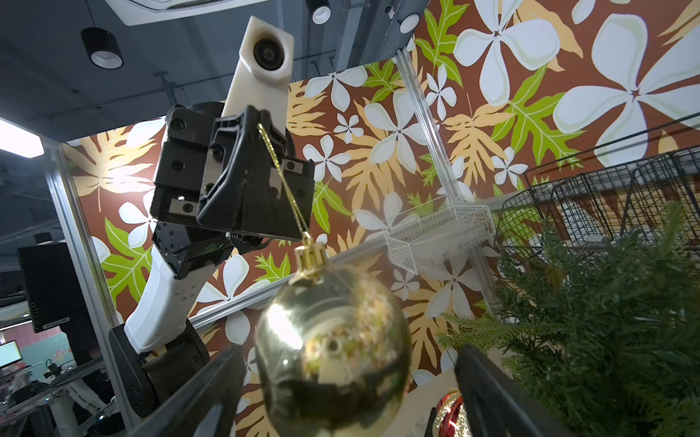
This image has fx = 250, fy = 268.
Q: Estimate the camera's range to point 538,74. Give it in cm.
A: 48 cm from the camera.
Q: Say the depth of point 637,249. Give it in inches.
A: That's 9 in.
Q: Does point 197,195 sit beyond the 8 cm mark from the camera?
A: Yep.
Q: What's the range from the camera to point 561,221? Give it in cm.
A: Maybe 54 cm.
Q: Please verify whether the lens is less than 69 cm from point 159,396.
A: Yep.
